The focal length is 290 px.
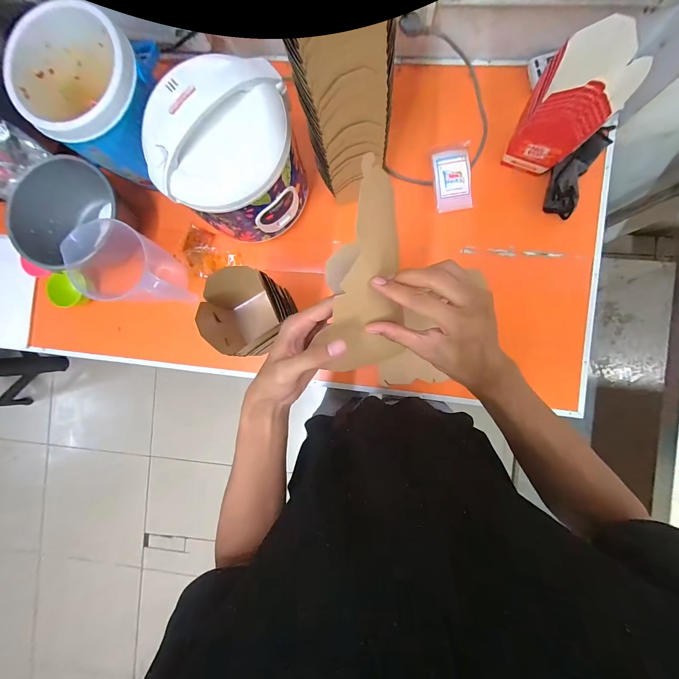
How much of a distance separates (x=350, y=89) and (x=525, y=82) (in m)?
0.507

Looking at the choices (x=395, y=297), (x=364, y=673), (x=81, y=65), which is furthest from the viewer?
(x=81, y=65)

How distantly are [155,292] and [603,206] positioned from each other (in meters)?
0.942

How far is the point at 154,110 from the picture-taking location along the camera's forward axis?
464 mm

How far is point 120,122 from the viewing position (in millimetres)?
513

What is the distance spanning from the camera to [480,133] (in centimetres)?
63.5

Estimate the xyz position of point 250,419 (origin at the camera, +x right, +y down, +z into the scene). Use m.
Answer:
(-0.103, 0.094, 0.342)

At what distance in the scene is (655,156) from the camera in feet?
2.184

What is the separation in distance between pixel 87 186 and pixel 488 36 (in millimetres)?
944

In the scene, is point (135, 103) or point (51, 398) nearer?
point (135, 103)

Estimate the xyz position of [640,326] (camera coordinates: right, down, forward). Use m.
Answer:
(1.247, -0.053, 1.213)

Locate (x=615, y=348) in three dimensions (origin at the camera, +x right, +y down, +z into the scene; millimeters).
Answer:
(1122, 38, 1193)

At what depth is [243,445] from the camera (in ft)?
1.156

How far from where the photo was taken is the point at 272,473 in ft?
1.183

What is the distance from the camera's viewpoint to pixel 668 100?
549mm

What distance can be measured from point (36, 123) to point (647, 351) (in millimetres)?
1969

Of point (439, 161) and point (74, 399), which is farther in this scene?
point (74, 399)

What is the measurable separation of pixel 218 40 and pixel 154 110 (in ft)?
1.035

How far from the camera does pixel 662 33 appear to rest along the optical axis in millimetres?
530

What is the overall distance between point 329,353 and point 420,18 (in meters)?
0.646

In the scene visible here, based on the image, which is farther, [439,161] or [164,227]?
[164,227]

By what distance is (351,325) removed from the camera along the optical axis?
0.319 meters

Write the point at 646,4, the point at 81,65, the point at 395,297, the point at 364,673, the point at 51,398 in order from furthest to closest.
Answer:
1. the point at 51,398
2. the point at 81,65
3. the point at 646,4
4. the point at 364,673
5. the point at 395,297
